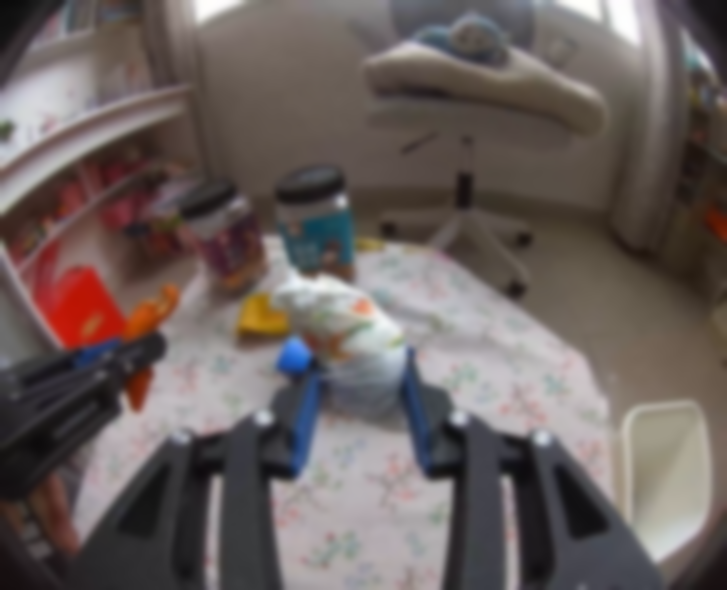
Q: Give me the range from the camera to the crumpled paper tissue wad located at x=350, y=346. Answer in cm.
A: 10.4
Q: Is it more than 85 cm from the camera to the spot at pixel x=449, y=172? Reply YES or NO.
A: YES
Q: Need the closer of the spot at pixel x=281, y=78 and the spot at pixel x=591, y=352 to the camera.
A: spot at pixel x=591, y=352
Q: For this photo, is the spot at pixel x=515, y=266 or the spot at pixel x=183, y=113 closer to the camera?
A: spot at pixel x=515, y=266
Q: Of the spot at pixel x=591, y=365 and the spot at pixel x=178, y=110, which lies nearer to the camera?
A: spot at pixel x=591, y=365
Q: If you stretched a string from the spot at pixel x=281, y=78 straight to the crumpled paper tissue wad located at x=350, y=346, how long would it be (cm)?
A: 125.0
